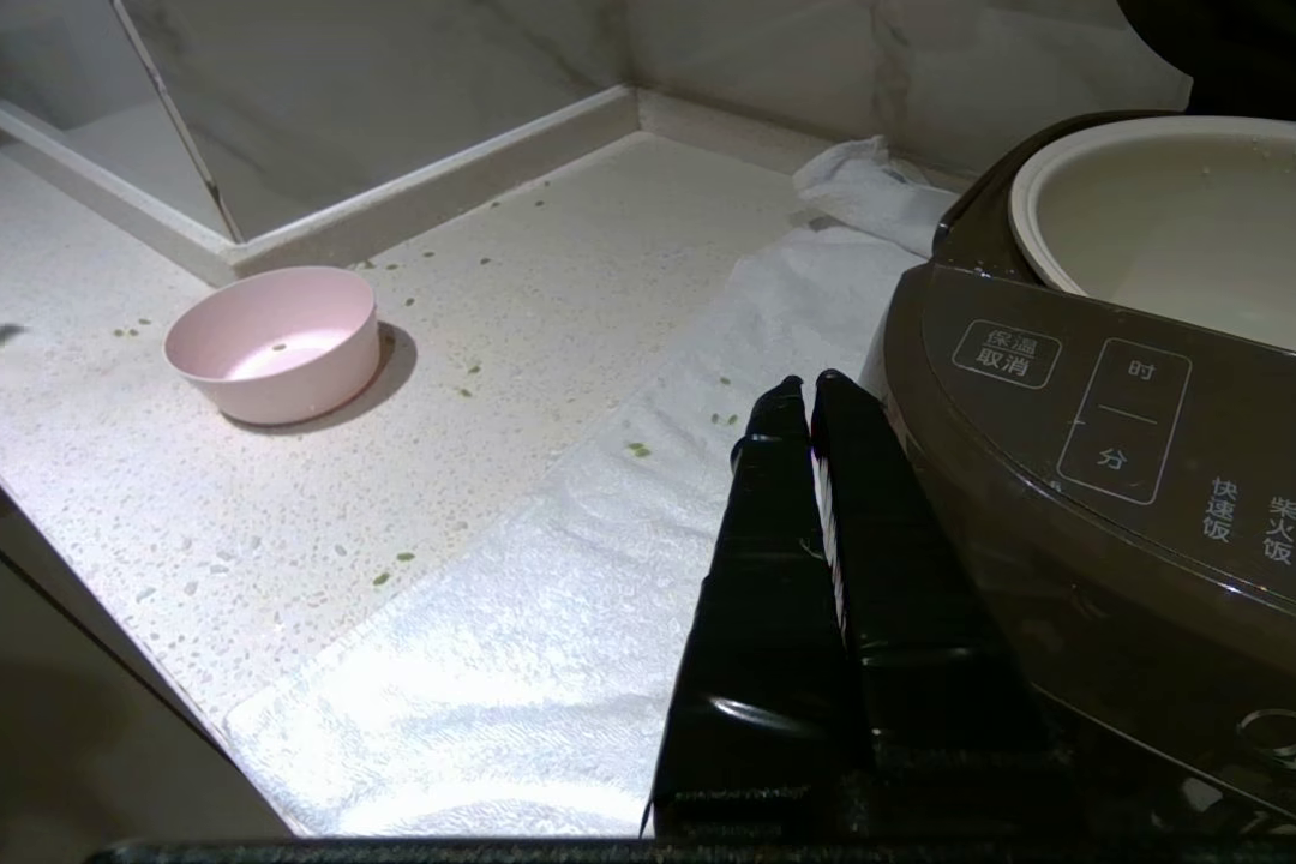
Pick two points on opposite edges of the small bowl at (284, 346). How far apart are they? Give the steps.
Real size ≈ 12.1 cm
Endpoints: (172, 365), (375, 331)
Size in pixels = sqrt((375 - 172)^2 + (365 - 331)^2) = 206 px
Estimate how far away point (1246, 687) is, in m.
0.14
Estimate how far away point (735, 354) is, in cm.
51.2
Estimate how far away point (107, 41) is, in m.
0.48
